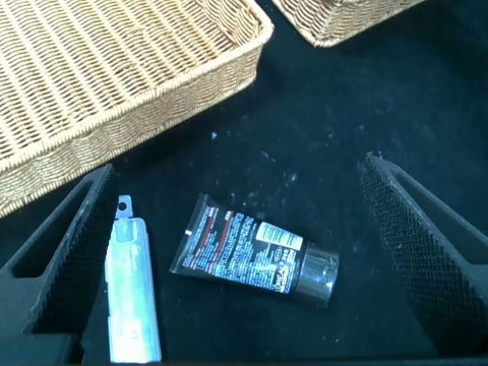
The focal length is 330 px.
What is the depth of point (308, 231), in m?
0.307
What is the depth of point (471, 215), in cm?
33.1
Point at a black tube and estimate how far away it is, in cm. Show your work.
Location: (235, 249)
Opposite edges: (185, 232), (331, 292)
Apparent size = sqrt((331 - 185)^2 + (292 - 232)^2) = 158 px
Physical size: about 12.8 cm
Depth = focal length * physical size / apparent size = 330 * 12.8 / 158 = 26.7 cm
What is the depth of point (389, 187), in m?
0.099
